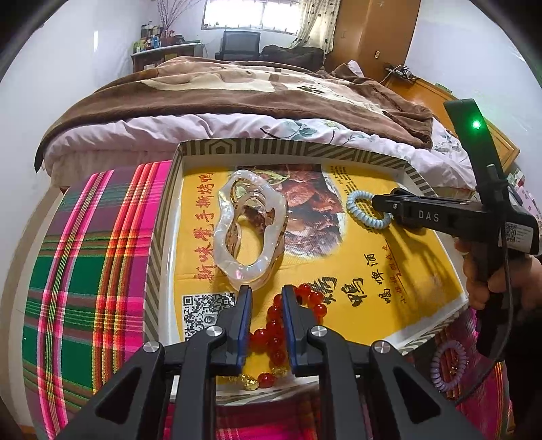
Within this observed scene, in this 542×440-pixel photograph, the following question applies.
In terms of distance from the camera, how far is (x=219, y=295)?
13.7 centimetres

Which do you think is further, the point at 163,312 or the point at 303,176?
the point at 303,176

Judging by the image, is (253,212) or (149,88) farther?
(149,88)

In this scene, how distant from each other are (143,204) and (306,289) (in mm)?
171

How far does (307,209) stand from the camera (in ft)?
0.650

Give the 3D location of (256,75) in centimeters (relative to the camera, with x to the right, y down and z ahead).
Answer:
(-5.6, -77.6, 78.3)

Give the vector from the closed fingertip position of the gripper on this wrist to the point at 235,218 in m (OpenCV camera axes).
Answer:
(-0.022, -0.048, 0.011)

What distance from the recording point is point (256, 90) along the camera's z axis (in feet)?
2.065

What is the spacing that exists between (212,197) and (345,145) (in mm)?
423

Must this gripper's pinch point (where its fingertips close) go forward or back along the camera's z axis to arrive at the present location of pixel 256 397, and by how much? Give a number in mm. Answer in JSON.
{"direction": "back", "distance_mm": 53}

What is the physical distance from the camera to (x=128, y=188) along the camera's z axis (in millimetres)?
191

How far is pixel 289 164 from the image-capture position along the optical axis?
0.244 m

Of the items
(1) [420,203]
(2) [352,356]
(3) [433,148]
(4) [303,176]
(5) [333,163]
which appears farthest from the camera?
(3) [433,148]

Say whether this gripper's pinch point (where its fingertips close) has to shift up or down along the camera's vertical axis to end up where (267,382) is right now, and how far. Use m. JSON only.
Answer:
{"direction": "down", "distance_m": 0.051}

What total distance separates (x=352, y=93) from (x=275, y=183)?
4.382 feet

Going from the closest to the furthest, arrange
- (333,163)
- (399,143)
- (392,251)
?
(392,251)
(333,163)
(399,143)

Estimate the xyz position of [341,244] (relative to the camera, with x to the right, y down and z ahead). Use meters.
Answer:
(0.065, 0.007, 0.177)

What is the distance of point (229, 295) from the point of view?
0.454 feet

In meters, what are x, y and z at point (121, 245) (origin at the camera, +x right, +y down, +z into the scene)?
(-0.129, 0.008, 0.149)

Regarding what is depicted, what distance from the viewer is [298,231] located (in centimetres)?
18.0

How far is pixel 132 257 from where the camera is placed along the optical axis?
145mm

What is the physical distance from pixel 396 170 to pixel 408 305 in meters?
0.223

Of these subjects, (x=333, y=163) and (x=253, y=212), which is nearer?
(x=253, y=212)

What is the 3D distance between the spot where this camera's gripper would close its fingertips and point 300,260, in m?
0.044

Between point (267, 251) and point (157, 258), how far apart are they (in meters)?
0.073

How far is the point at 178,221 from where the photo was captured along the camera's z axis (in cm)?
17.2

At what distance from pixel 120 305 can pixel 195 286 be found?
0.063 meters
